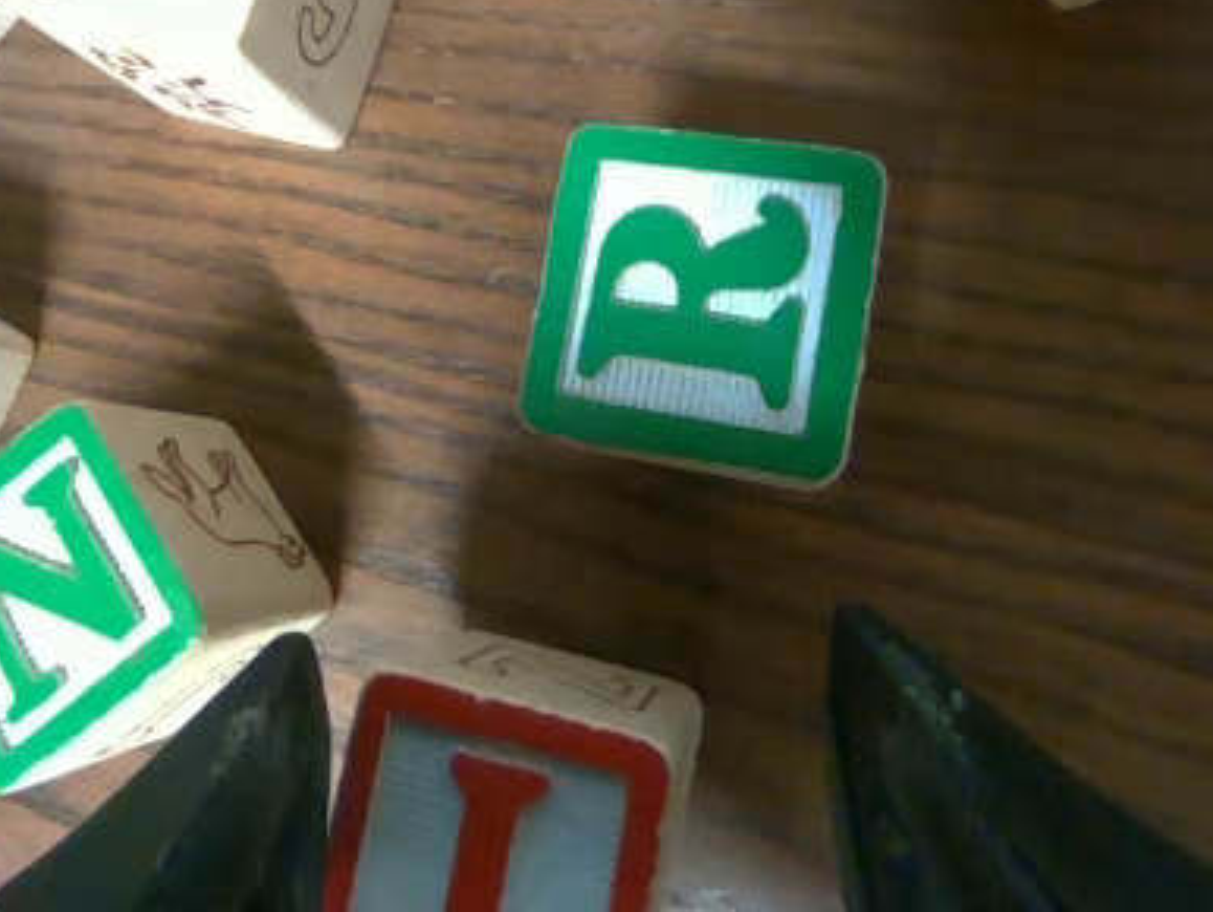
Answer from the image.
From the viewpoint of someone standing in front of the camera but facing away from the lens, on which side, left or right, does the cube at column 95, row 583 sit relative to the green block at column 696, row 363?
Left.
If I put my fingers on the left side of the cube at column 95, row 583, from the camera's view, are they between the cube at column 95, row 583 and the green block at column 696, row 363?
No.
